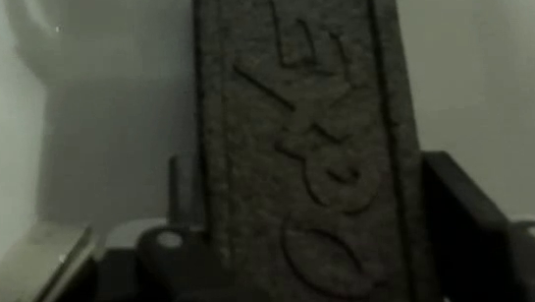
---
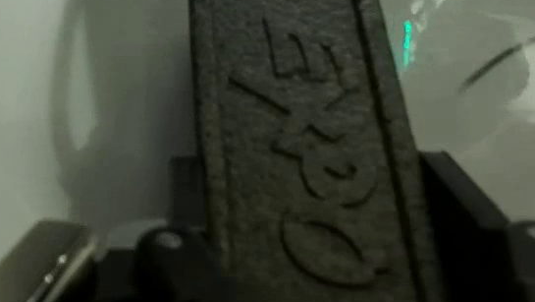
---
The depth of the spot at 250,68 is 16.8 centimeters.
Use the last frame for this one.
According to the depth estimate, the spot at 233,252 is 14.6 centimeters from the camera.
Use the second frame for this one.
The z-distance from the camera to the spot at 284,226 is 14.8 centimeters.
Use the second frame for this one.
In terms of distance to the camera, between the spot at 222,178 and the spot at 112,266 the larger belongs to the spot at 222,178.
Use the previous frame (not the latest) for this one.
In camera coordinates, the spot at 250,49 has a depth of 16.5 centimeters.
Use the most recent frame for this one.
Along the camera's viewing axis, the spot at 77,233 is 11.9 centimeters out.
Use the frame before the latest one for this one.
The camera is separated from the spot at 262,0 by 17.1 centimeters.
